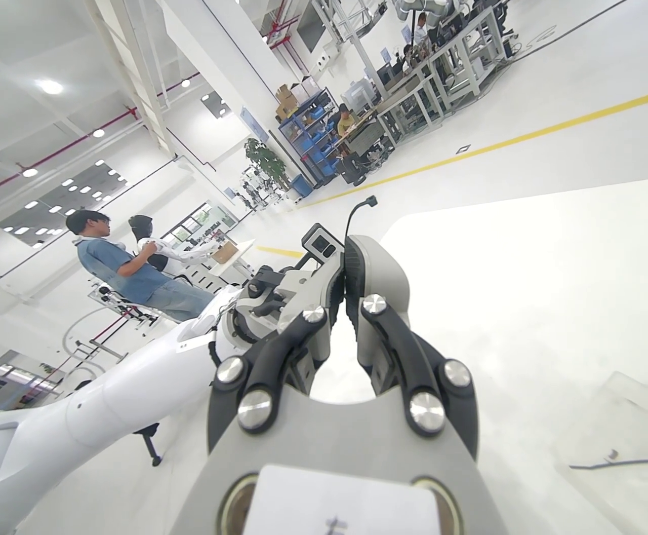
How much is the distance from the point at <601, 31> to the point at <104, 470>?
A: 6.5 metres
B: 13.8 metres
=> A
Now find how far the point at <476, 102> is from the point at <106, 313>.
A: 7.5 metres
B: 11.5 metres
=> A
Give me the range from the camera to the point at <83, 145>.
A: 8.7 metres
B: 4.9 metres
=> B
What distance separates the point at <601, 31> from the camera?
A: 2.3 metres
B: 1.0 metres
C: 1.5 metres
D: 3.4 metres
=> A
